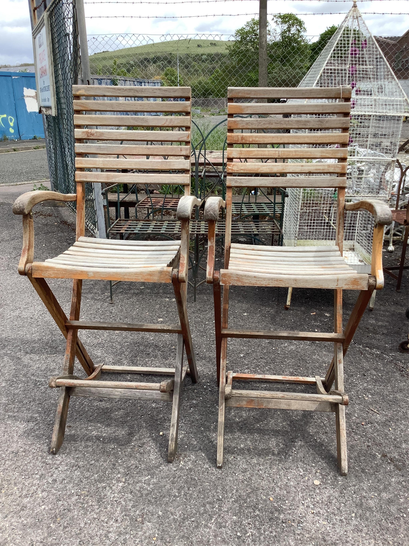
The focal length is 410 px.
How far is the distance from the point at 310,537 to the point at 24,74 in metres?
16.7

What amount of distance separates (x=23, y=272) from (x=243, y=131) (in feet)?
14.9

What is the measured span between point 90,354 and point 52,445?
0.80m

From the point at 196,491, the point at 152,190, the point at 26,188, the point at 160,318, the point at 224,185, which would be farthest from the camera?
the point at 26,188

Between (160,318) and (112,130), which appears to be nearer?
(112,130)

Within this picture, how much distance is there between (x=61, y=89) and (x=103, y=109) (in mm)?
2846

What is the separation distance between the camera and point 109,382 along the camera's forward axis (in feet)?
6.03

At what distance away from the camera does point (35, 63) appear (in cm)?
539

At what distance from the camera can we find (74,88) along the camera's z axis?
2107mm

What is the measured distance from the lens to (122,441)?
1863 millimetres

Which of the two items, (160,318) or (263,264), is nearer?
(263,264)

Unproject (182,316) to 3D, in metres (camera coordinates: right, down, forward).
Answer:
(-0.10, 0.19, 1.82)

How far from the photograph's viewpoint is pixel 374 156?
3.77 m

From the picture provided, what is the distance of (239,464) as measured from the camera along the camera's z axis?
1752mm

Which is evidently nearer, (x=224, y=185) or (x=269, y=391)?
(x=269, y=391)

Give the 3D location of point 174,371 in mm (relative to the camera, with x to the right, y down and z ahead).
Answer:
(-157, 510, 2162)

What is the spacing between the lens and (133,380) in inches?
91.2

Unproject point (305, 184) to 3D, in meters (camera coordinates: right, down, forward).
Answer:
(0.50, -0.44, 2.05)

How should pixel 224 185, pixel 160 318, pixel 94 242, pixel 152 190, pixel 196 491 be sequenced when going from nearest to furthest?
pixel 196 491 → pixel 94 242 → pixel 160 318 → pixel 224 185 → pixel 152 190

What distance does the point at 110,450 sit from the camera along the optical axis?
1810 mm

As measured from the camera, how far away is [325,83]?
10.1ft

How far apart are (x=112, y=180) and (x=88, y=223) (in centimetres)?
240

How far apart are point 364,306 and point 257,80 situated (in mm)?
7931
